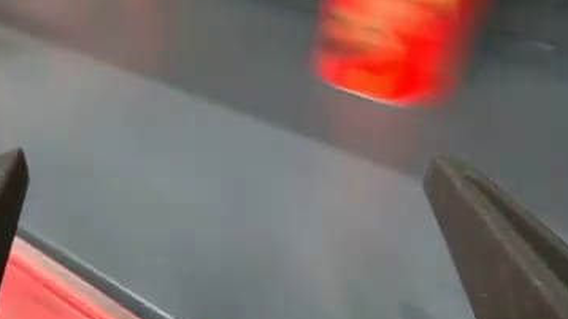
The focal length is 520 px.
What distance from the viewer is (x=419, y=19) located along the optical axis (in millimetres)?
285

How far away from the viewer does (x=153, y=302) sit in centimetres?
19.1

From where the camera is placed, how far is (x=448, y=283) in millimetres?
210

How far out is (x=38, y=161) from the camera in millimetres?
234

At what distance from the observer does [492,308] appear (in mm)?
105

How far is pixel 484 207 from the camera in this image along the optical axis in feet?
0.36

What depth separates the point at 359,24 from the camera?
0.29 meters
